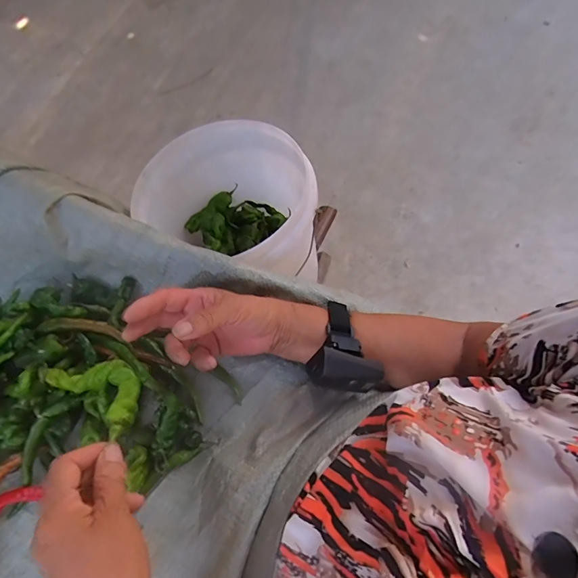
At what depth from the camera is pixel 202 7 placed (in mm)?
1411

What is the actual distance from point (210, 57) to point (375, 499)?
1436 mm

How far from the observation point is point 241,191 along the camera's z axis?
2.350 feet

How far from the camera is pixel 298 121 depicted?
1.241 m

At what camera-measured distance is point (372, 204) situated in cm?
108.6

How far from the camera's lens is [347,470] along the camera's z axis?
0.933 ft

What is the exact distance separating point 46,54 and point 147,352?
1.622 meters

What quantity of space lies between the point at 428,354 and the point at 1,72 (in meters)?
1.812

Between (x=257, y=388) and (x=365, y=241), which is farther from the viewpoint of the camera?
(x=365, y=241)

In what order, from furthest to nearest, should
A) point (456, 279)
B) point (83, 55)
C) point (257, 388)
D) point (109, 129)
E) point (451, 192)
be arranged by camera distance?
point (83, 55) > point (109, 129) > point (451, 192) > point (456, 279) > point (257, 388)

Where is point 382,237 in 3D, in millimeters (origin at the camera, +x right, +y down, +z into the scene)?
(254, -141, 1037)

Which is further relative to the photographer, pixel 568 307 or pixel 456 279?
pixel 456 279

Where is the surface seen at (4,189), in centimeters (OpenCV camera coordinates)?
(-30.6, -10.7, 40.8)

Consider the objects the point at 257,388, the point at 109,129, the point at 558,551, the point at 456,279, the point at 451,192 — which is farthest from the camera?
the point at 109,129

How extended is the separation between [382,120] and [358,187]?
11.58 inches

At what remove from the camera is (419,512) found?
8.78 inches

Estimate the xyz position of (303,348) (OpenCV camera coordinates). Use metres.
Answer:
(0.015, 0.062, 0.400)

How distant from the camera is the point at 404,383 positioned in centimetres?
39.2

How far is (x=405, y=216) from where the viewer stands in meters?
1.078

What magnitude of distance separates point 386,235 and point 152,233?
0.754 m

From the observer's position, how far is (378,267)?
100.4 centimetres

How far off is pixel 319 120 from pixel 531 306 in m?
0.819

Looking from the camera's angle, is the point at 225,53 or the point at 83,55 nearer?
the point at 225,53
